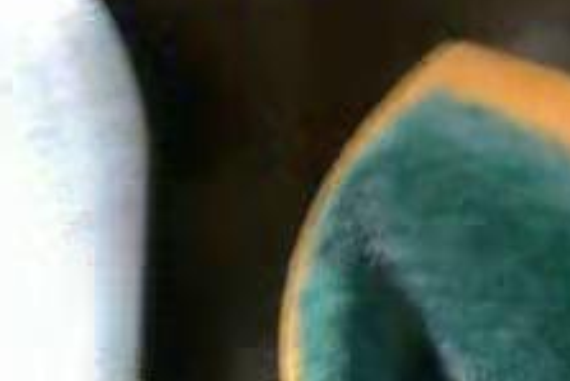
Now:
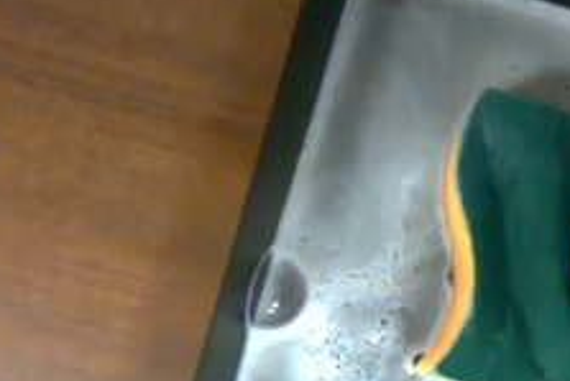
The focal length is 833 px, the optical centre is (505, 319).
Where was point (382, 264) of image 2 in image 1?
out of view
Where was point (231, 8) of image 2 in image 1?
out of view
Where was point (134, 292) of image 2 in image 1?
out of view
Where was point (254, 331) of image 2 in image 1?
out of view
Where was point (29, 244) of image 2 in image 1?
out of view
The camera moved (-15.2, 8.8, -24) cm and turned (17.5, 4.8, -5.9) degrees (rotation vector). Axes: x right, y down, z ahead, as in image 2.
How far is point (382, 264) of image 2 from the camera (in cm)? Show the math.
Same point in image 1: out of view, so can't triangulate
Estimated depth ~ 34.4 cm
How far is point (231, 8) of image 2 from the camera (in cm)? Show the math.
Same point in image 1: out of view, so can't triangulate
Estimated depth ~ 34.2 cm
